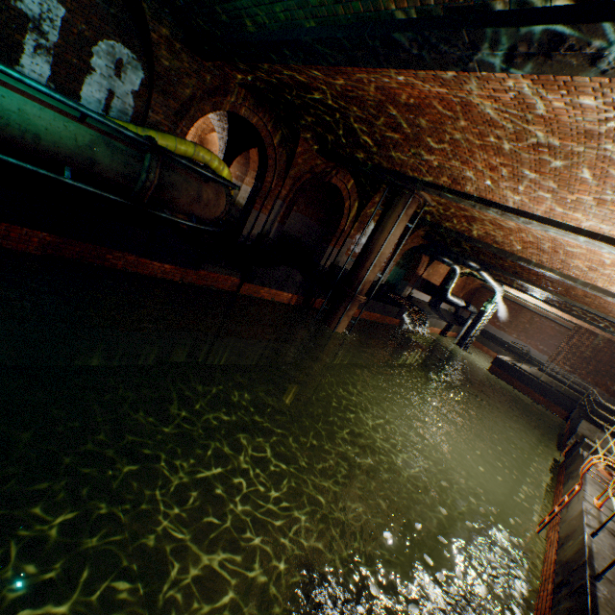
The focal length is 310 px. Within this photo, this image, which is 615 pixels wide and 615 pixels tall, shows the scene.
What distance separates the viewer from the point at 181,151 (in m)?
7.88

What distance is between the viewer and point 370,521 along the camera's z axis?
9867 mm

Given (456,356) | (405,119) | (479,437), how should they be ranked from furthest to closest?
(456,356) → (479,437) → (405,119)

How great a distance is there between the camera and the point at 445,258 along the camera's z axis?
1991 centimetres

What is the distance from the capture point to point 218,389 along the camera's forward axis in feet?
37.2

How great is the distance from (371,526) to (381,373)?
39.8 ft

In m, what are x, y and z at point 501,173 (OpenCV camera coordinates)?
(3.82, -2.65, 6.07)

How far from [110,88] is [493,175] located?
931cm

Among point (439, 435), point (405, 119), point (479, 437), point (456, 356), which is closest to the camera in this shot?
point (405, 119)

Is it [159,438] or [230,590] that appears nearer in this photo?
[230,590]

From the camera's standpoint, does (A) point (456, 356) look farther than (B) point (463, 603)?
Yes

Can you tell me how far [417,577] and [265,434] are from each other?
592cm

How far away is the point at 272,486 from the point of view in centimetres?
938

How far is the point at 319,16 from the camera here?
400cm

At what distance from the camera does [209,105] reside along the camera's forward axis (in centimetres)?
924

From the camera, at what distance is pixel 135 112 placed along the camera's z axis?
326 inches

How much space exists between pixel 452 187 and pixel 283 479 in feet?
31.7

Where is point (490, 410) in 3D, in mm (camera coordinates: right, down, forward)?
(12809, 7228, 21516)

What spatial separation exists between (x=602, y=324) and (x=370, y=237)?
14359 mm

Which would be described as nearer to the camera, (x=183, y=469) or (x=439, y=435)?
(x=183, y=469)

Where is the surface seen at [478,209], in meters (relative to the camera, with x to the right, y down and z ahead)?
(4.23, -2.44, 7.62)

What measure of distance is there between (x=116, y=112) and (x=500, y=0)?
8931mm

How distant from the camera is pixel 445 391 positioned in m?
26.1
